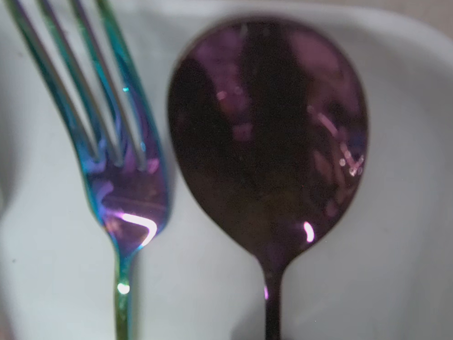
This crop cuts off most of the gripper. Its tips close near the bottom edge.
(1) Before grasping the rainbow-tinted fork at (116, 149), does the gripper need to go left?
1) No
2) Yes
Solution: 2
